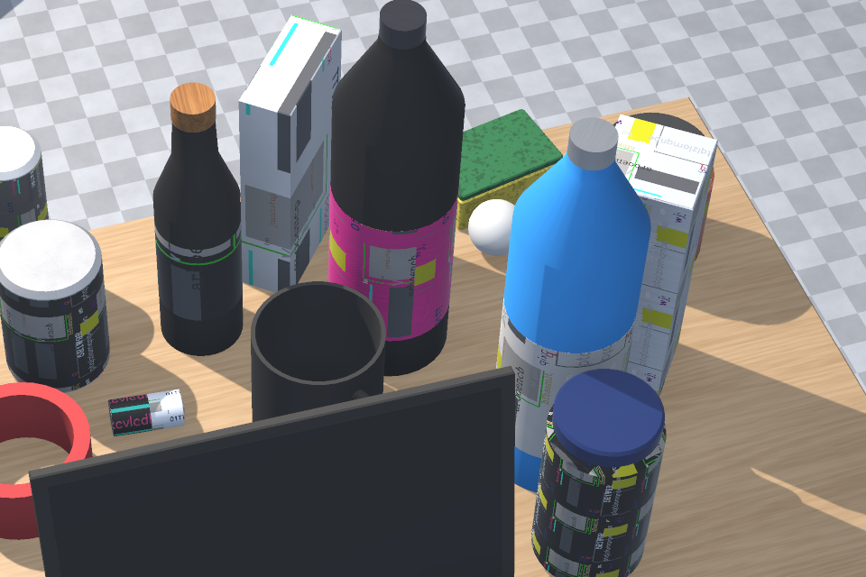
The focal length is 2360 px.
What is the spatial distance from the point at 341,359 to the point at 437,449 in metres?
0.204

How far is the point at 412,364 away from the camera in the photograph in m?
1.700

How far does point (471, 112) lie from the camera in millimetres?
2942

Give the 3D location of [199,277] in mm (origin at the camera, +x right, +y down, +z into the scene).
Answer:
(-162, -8, 1642)

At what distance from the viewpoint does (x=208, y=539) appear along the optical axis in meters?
1.464

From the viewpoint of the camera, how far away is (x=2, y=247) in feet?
5.316

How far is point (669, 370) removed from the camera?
5.639 feet

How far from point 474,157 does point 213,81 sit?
47.62 inches

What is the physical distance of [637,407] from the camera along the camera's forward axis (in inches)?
59.18

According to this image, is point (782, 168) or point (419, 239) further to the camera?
point (782, 168)

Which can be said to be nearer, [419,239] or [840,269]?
[419,239]

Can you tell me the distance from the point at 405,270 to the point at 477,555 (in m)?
0.206

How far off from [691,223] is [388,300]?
0.741 feet

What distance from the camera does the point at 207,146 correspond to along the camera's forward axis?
1.571 m

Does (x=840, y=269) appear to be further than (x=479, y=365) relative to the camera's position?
Yes

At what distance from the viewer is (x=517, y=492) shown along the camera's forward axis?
164.0 centimetres

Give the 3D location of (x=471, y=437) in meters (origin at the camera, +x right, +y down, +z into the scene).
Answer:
(0.024, 0.094, 1.483)

